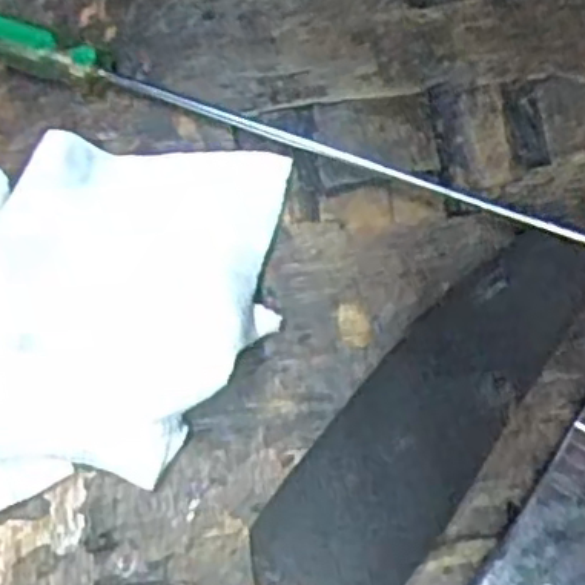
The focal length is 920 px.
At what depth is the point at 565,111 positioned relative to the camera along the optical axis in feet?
0.762

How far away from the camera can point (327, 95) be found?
238 millimetres

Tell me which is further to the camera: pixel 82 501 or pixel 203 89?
pixel 203 89

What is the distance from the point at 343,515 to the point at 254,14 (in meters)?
0.137

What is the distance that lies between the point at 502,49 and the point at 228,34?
0.073 m

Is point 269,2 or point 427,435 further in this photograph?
point 269,2

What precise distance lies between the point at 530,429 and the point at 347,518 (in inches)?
2.00

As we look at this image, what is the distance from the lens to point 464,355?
19.7 centimetres

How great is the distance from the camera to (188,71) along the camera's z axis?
0.244m

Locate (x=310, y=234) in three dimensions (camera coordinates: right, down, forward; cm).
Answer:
(0.5, -1.4, 22.7)

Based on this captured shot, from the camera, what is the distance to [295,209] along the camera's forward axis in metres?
0.232

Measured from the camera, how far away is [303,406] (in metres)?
0.215

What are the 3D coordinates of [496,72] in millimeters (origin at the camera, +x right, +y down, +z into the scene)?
(53, -57, 236)

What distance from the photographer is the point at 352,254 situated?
0.225m

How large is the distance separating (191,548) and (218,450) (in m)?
0.022

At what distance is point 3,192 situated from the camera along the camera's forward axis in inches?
8.74

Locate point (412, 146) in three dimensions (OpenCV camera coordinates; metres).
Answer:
(0.031, -0.037, 0.233)

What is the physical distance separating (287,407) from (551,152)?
0.091m

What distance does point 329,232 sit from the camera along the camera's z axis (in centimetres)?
22.7

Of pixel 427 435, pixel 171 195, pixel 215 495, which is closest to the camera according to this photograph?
pixel 427 435

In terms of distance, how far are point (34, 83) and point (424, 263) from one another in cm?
11.1

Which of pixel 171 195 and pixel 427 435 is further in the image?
pixel 171 195

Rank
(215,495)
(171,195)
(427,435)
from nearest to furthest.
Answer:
(427,435)
(215,495)
(171,195)
